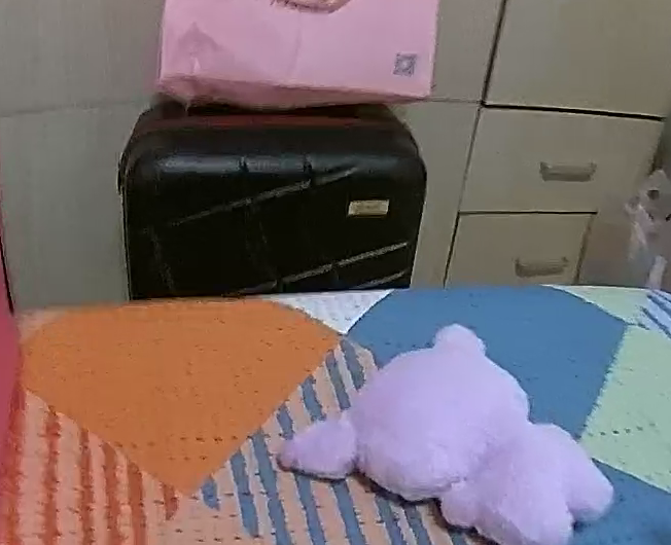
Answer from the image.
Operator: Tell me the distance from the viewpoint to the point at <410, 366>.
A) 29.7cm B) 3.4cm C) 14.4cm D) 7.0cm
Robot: A
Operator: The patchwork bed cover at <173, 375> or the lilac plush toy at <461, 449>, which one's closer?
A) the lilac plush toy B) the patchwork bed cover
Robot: A
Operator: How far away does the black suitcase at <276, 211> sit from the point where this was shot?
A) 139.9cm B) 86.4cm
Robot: B
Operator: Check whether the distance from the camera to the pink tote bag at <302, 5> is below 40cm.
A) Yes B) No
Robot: B
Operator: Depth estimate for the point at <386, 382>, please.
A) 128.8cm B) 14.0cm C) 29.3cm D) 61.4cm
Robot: C
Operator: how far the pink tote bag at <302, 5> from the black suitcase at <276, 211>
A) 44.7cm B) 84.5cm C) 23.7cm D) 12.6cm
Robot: C
